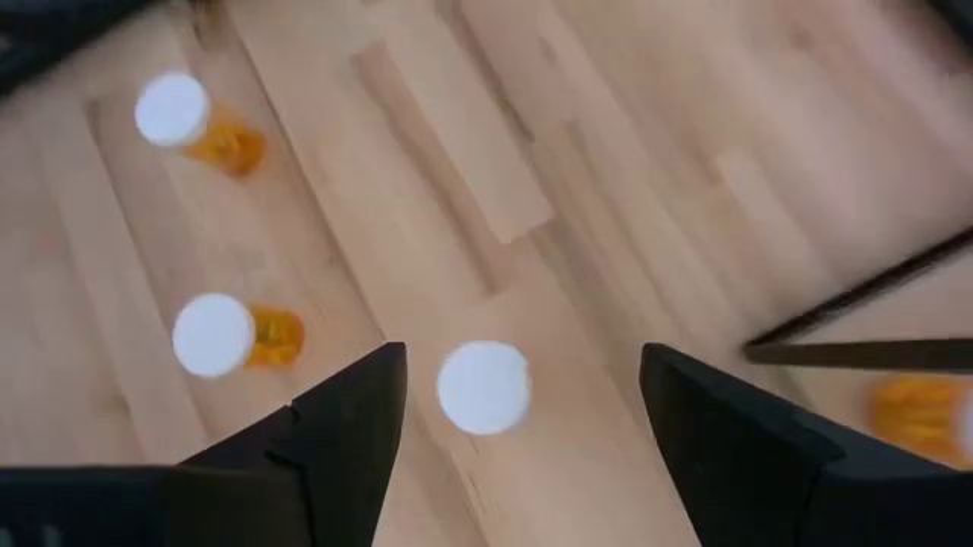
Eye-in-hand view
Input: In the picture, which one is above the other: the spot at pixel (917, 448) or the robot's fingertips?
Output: The robot's fingertips appear above the spot at pixel (917, 448) in the picture.
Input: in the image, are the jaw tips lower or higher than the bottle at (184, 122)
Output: The jaw tips are lower in the image.
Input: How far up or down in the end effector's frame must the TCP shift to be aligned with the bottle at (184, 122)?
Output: The TCP, moving up or down in gripper coordinates to center on the bottle at (184, 122), needs to go 4.0 centimeters up.
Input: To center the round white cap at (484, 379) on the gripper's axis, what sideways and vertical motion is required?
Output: Shift 1.1 centimeters to the left and 7.5 centimeters down.
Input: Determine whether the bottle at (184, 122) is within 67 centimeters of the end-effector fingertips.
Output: Yep.
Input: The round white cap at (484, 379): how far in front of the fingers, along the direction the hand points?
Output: Approx. 11.2 centimeters.
